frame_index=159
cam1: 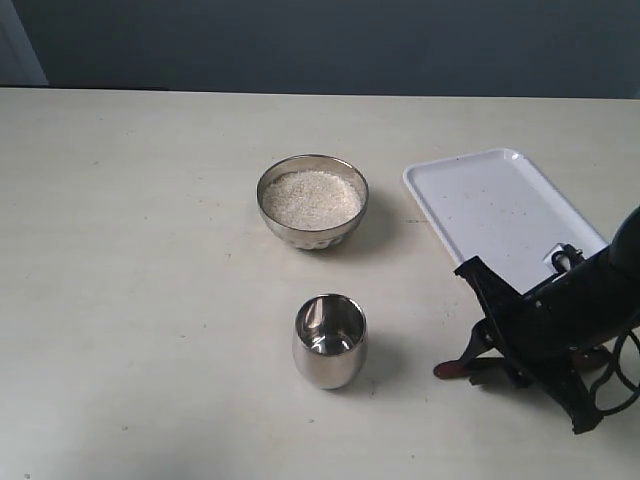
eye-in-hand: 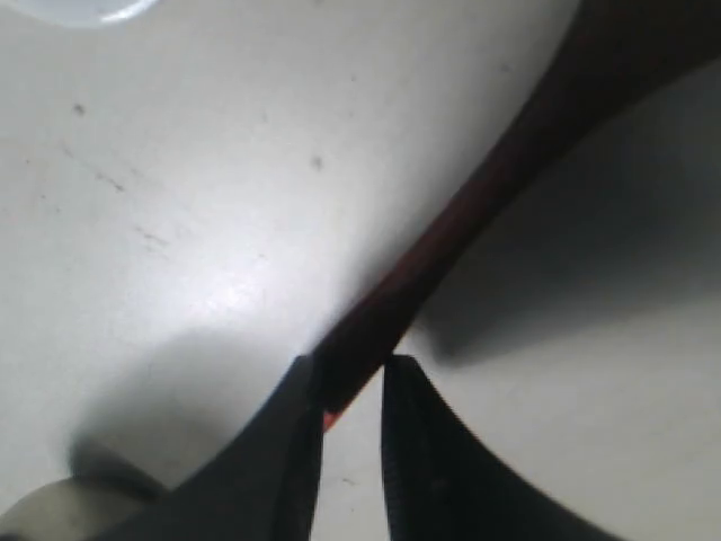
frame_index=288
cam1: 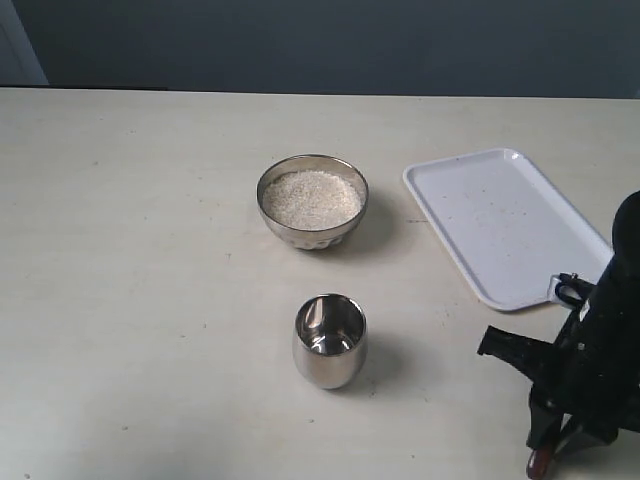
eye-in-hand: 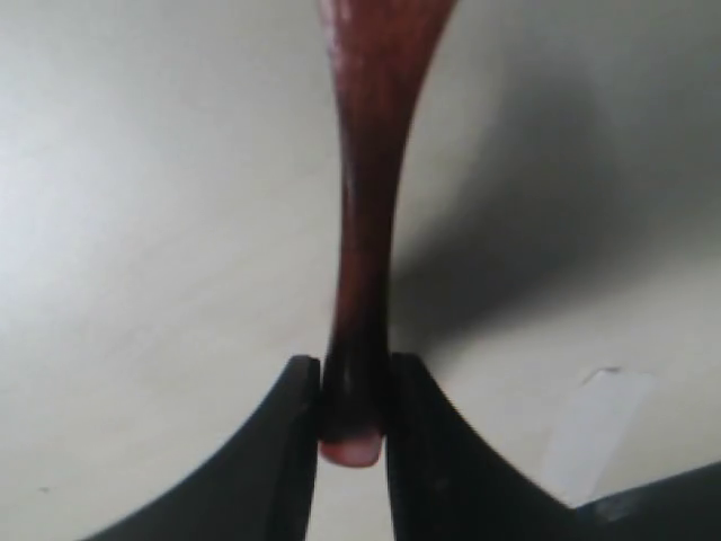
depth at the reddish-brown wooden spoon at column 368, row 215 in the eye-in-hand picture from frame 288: 9.1 cm
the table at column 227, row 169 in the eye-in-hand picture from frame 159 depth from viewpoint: 11.4 cm
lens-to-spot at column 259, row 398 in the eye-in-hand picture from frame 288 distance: 14.8 cm
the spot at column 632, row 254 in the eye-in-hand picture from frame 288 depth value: 12.1 cm
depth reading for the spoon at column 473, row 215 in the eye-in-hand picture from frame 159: 9.8 cm
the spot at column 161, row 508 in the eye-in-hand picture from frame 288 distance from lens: 6.5 cm
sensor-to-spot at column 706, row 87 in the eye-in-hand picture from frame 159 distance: 8.0 cm
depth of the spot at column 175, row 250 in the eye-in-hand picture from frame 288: 11.9 cm
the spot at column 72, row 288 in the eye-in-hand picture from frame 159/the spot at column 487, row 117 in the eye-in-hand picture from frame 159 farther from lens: The spot at column 72, row 288 in the eye-in-hand picture from frame 159
